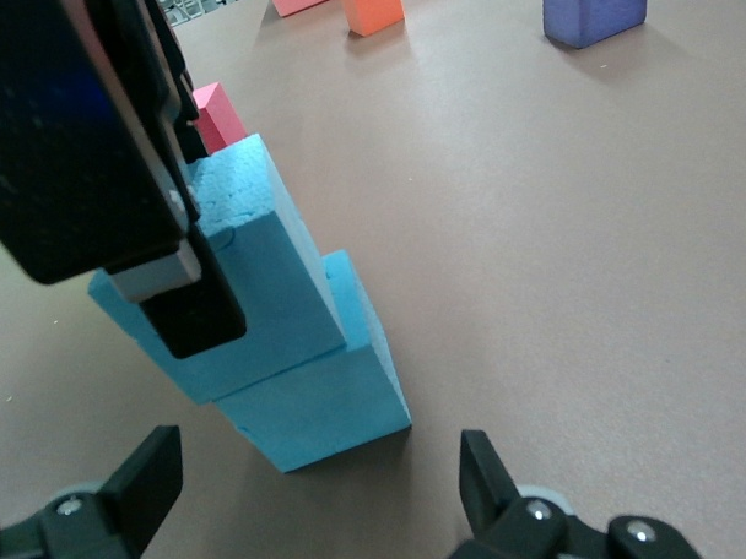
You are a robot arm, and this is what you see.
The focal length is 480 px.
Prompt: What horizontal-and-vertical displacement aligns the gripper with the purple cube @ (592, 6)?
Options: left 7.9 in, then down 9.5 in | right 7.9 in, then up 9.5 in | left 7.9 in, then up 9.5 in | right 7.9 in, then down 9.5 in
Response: right 7.9 in, then up 9.5 in

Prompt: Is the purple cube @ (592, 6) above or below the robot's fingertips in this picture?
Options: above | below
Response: above

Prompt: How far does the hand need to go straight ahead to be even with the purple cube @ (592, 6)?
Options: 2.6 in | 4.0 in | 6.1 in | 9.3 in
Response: 9.3 in

